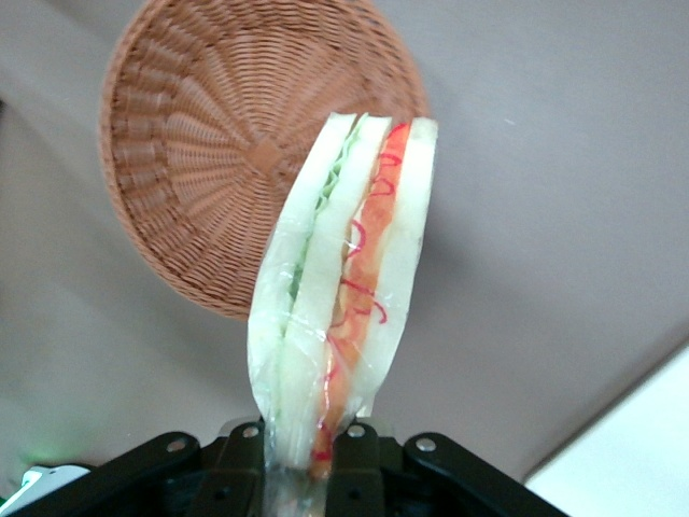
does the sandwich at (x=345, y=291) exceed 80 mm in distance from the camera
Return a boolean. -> True
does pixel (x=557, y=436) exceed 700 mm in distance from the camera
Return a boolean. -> False
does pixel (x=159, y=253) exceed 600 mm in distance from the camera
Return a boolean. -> False
